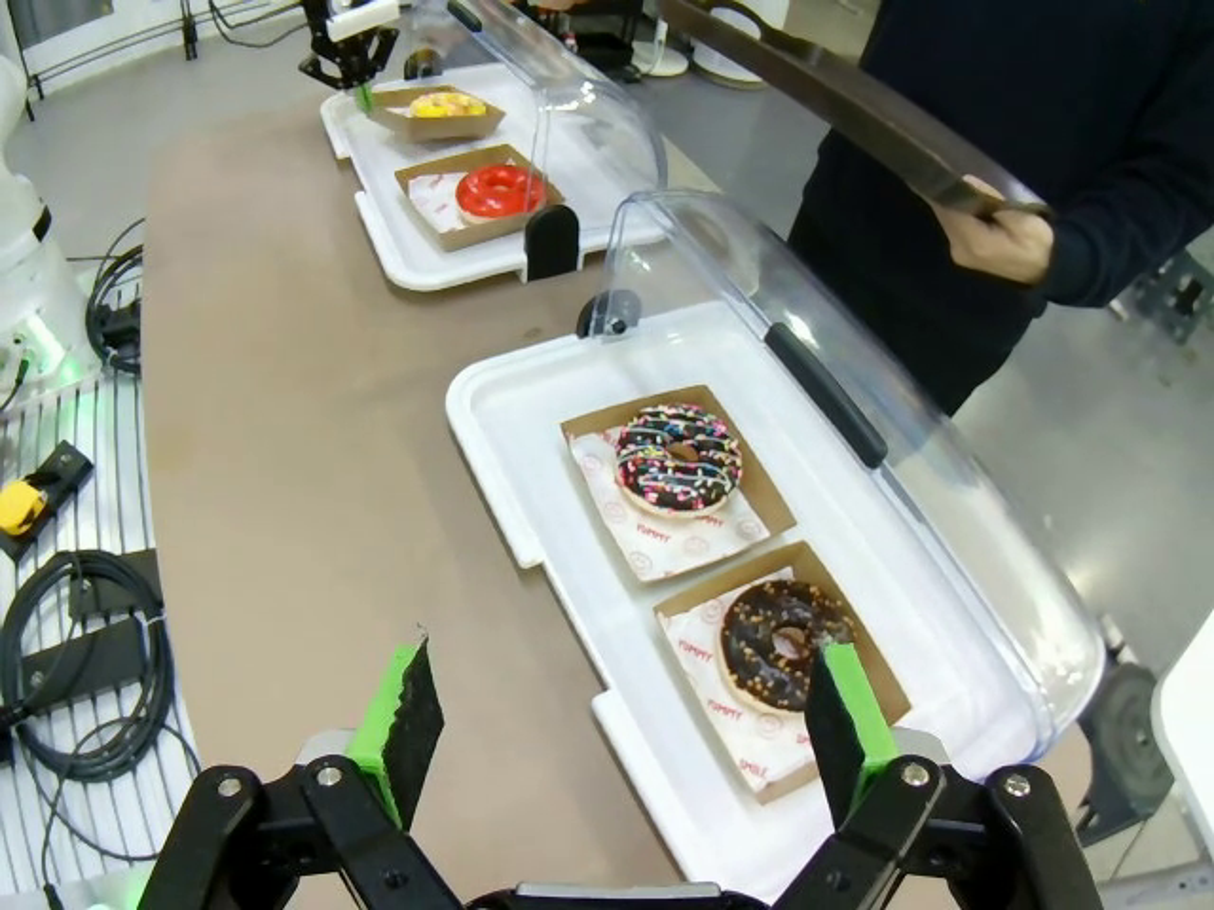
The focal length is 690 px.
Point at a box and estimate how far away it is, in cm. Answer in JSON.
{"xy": [744, 730], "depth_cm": 41.8}
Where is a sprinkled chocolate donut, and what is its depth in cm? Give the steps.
Pixel: (676, 450)
Edges: (617, 460), (740, 460)
Span in the image = 740 - 617 = 123 px
True span ≈ 9.1 cm
Distance from the camera = focal length × true span / span in the image = 690 × 9.1 / 123 = 51.0 cm
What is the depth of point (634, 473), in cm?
48.7
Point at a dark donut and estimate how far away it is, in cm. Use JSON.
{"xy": [799, 611], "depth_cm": 44.1}
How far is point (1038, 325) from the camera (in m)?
2.275
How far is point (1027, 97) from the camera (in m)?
0.456
